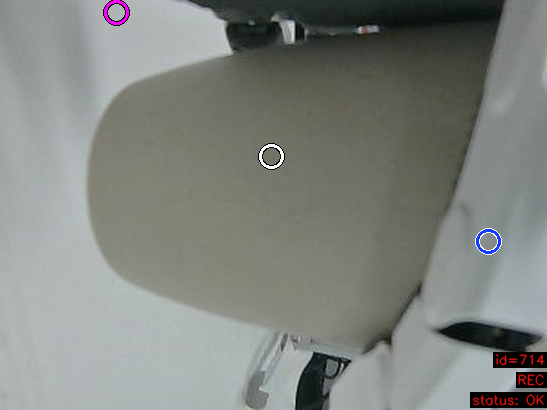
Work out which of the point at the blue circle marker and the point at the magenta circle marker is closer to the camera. point at the blue circle marker
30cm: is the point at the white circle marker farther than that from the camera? no
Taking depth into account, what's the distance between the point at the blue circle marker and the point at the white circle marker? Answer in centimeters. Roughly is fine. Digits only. 5
